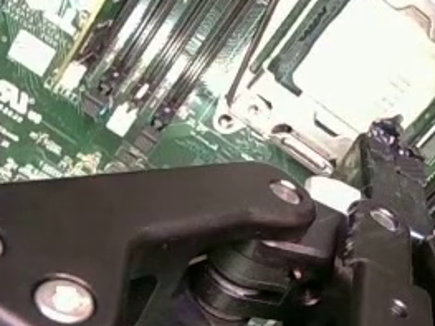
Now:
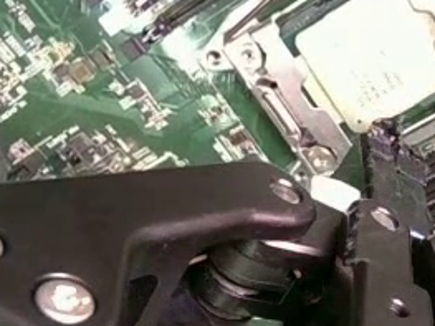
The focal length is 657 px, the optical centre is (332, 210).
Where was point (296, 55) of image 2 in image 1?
[299, 93]
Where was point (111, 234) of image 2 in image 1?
on the gripper
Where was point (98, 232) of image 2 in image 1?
on the gripper
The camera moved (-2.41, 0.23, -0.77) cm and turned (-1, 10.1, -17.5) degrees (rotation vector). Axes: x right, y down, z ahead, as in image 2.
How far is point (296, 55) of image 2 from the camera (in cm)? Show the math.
Same point in image 1: (299, 93)
Lens distortion: small
With the camera's turn undone = (299, 93) rotated by (1, -10.1, 17.5) degrees = (222, 56)
Shift in x = 222 − 296 = -74 px
Pixels from centre = 222 − 332 = -110 px
Depth = (focal length × move right − pixels from centre × move ahead) / shift = (657 × (-2.41) − (-110) × (-0.77)) / (-74) = (-1583.37 − 84.7) / (-74) = -1668.07 / (-74) = 22.5 cm
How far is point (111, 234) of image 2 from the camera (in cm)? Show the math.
Same point in image 1: it moves with the camera, so can't triangulate
Estimated depth ≈ 8.4 cm
